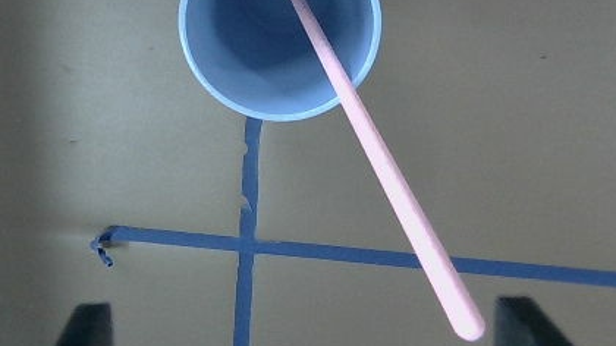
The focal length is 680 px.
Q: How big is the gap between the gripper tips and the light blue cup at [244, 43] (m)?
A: 0.196 metres.
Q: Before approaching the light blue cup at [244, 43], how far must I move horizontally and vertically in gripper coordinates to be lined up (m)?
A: Left 0.015 metres; up 0.052 metres.
